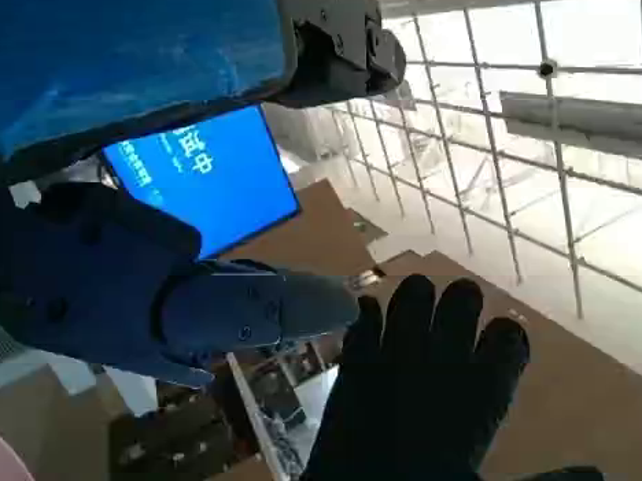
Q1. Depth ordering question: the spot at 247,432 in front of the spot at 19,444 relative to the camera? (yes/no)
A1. No.

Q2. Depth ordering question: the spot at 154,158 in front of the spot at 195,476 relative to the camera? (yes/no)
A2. Yes.

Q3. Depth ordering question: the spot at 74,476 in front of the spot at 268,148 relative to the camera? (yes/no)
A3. No.

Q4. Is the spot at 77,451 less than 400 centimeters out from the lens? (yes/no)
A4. Yes.

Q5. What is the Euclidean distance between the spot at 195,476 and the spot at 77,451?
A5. 61 centimeters.

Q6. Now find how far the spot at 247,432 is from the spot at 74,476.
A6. 90 centimeters.

